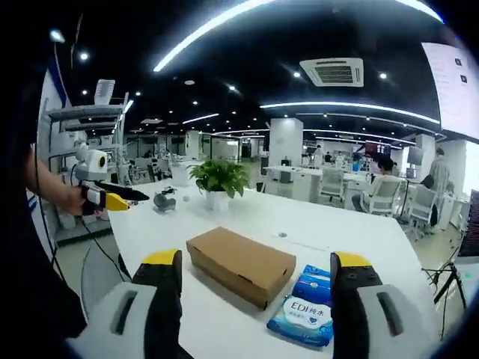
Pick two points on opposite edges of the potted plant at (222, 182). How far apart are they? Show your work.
Physical size ≈ 26.1 cm
Opposite edges: (209, 159), (231, 198)
Size in the image = sqrt((231 - 209)^2 + (198 - 159)^2) = 45 px
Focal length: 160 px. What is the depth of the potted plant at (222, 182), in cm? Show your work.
Depth = focal length * physical size / size in the image = 160 * 26.1 / 45 = 92.8 cm
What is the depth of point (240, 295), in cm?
33.4
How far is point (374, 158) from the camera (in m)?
2.544
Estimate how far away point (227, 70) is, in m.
2.477
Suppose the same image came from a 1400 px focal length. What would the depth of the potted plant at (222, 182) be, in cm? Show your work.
Depth = focal length * physical size / size in the image = 1400 * 26.1 / 45 = 812.0 cm
